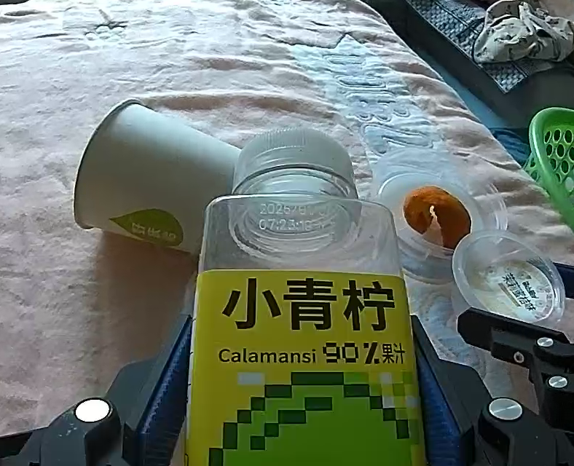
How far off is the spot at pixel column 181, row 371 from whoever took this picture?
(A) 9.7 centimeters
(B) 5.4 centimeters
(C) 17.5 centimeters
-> A
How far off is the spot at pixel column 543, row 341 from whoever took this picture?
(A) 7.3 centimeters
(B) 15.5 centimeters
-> B
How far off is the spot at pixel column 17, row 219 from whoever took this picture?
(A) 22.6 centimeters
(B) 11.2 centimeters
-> A
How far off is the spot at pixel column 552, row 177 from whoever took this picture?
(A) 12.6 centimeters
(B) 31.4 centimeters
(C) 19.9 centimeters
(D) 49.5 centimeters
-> B
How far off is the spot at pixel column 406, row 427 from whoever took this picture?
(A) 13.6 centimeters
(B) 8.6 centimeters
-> B
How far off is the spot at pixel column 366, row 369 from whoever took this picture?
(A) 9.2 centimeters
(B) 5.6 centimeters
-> A
